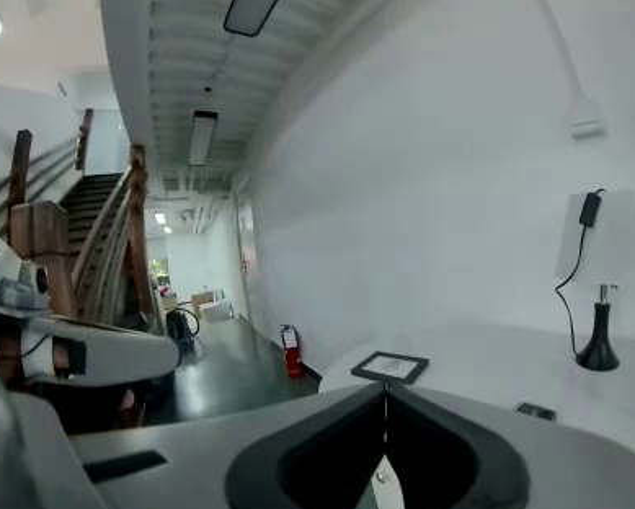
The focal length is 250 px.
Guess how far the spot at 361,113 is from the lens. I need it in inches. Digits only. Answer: 45.0
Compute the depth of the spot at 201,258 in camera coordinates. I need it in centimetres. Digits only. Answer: 505.4
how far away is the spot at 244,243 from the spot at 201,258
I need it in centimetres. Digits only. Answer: 192.2
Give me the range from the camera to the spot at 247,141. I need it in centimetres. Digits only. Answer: 319.8
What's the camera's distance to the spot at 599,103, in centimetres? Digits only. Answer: 29.8
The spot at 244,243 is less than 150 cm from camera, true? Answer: No.
